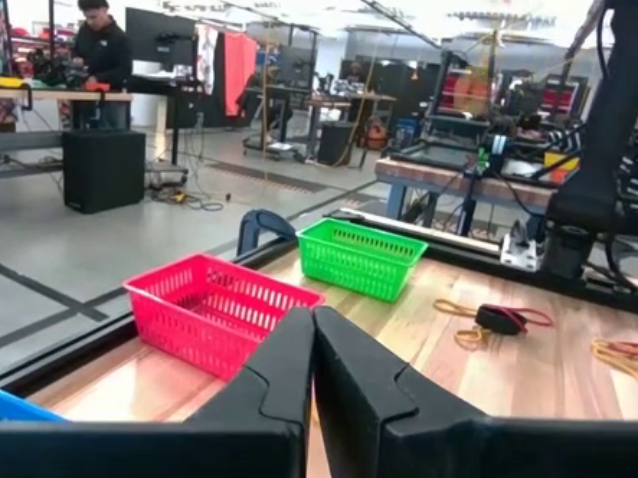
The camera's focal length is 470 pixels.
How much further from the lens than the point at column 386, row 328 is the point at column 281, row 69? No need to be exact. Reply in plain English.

By about 4.6 metres.

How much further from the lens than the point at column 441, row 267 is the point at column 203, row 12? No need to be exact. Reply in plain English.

By about 3.9 metres.

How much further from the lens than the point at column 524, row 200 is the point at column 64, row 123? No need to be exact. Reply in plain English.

By about 2.0 metres.

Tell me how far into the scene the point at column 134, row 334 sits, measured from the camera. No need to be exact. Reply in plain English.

Roughly 0.4 metres.

